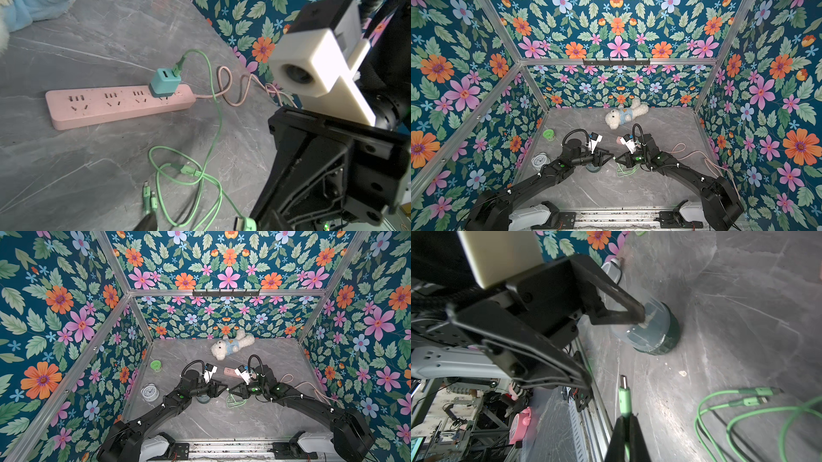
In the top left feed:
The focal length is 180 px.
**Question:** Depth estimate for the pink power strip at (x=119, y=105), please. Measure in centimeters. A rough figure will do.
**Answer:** 27

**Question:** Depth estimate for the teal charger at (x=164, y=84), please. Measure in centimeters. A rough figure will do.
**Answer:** 29

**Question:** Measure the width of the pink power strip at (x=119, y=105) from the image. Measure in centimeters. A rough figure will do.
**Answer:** 5

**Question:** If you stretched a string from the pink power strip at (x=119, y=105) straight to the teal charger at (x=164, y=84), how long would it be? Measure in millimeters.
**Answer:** 75

